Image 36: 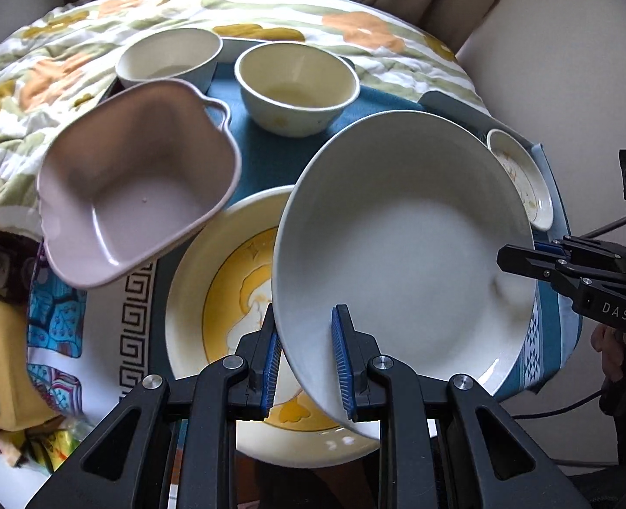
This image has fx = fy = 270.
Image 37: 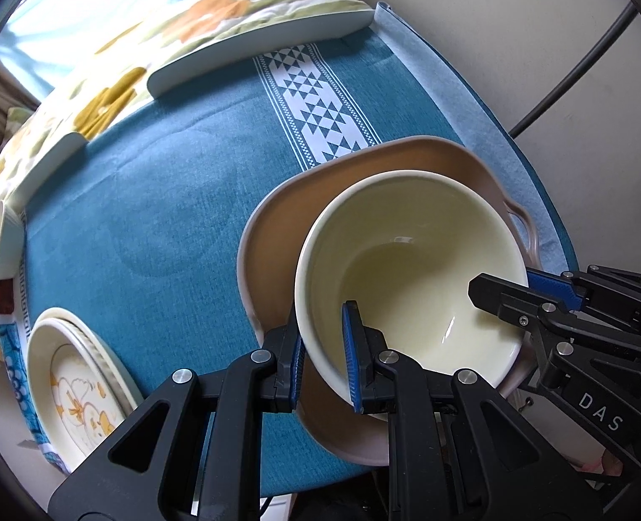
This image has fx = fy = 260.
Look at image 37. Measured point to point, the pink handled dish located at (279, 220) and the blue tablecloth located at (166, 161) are 0.148 m apart.
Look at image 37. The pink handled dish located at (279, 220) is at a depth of 0.116 m.
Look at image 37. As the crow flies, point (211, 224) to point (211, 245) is 0.015 m.
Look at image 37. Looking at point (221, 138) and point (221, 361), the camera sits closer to point (221, 361).
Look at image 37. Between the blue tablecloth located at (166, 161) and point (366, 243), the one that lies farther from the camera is the blue tablecloth located at (166, 161).
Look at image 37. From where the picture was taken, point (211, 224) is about 0.174 m away.
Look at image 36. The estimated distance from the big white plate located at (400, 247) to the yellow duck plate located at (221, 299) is 0.121 m.
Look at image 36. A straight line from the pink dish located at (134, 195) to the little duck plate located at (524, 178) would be 0.533 m long.
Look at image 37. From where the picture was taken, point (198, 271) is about 0.168 m away.
